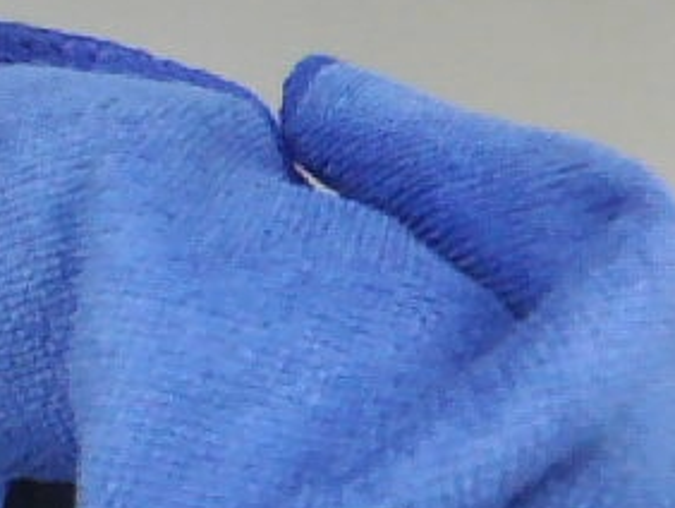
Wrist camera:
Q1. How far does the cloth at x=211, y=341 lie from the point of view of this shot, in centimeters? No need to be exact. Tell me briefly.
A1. The cloth at x=211, y=341 has a depth from the camera of 11 cm.

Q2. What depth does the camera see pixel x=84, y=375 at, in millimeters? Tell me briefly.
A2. The depth of pixel x=84, y=375 is 107 mm.

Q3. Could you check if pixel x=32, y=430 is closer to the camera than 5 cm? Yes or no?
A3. No

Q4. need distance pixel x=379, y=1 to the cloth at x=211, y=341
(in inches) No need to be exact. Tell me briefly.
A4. The direct distance between pixel x=379, y=1 and the cloth at x=211, y=341 works out to 44 in.

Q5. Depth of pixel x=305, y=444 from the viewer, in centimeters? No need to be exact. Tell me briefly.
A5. The distance from the camera to pixel x=305, y=444 is 10 cm.

